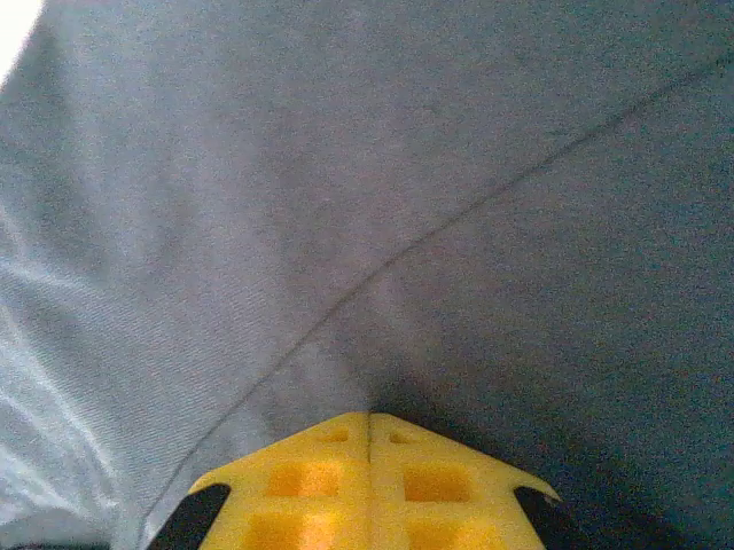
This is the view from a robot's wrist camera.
[INFO] distance to pixel (77, 154) minus distance to pixel (611, 299): 1.8 in.
[INFO] distance to pixel (109, 159) minus distance to pixel (692, 441): 1.6 in.
[INFO] distance to pixel (115, 221) minus distance to pixel (565, 143): 1.9 in.
[INFO] depth at pixel (388, 375): 4.0 in.
[INFO] 3D distance between pixel (692, 441) and pixel (77, 154): 6.1 in.
[INFO] Euclidean distance pixel (109, 159) to pixel (115, 221): 0.6 in.
